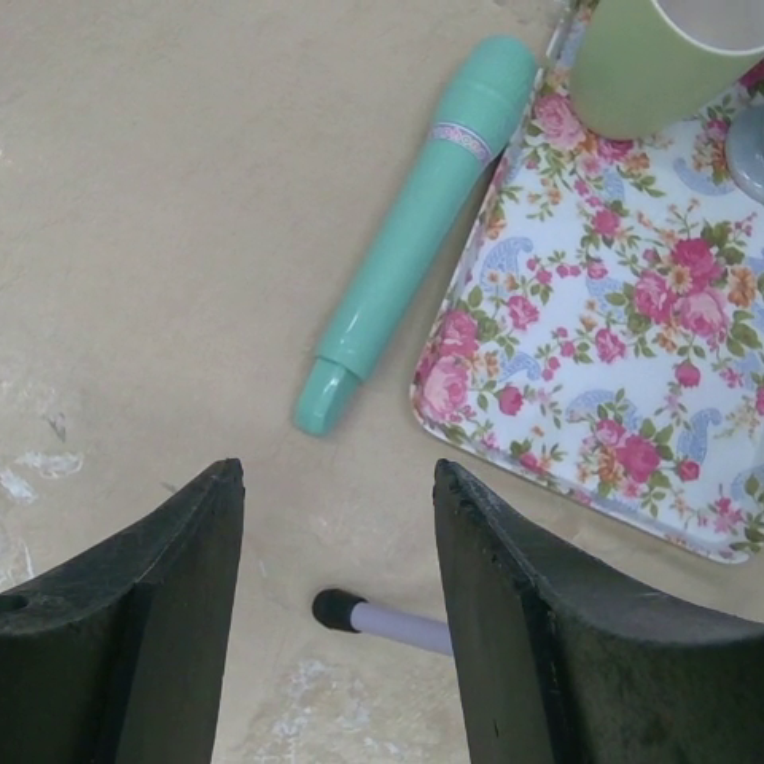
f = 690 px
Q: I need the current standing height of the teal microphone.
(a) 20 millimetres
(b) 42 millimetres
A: (b)
